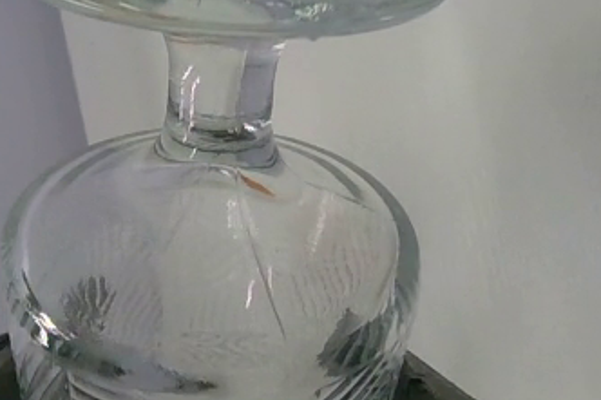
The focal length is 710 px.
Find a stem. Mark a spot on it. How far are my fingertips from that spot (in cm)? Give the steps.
Where the fingertips would meet: pixel (211, 355), depth ≈ 14.9 cm
Stem: pixel (219, 100), depth ≈ 9.9 cm
Forward = object depth - fingertip depth = 9.9 - 14.9 = -5.0 cm
Right of the fingertips ≈ 0.2 cm
Down from the fingertips ≈ -4.2 cm
Straight-line distance = √(forward² + right² + down²) = √((-5.0)² + 0.2² + (-4.2)²) = 6.5 cm
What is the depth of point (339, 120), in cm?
36.2
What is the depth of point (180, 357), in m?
0.10
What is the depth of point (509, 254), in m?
0.28
